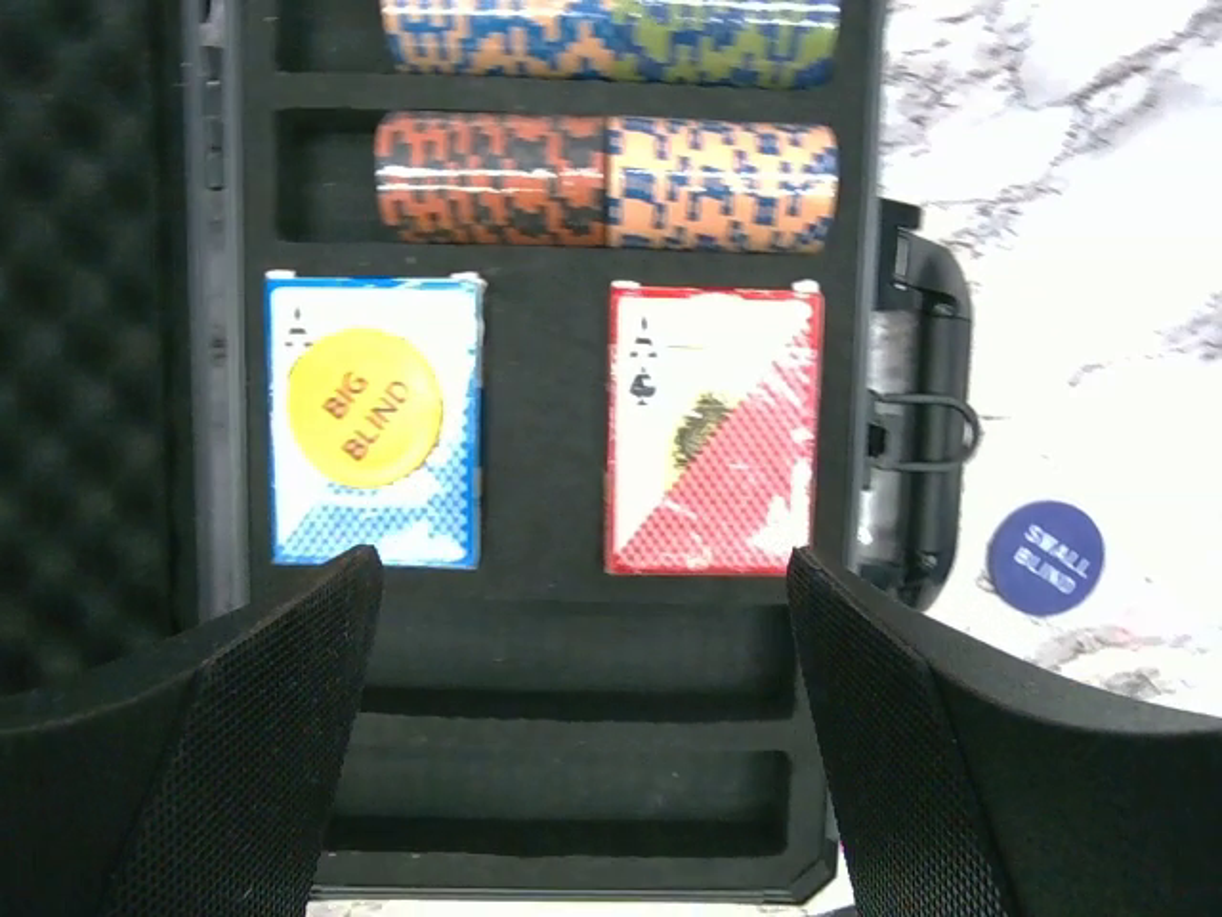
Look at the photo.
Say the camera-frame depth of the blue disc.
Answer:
That's 12.0 inches.
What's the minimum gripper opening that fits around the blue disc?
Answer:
About 1.9 inches, judging by the image.
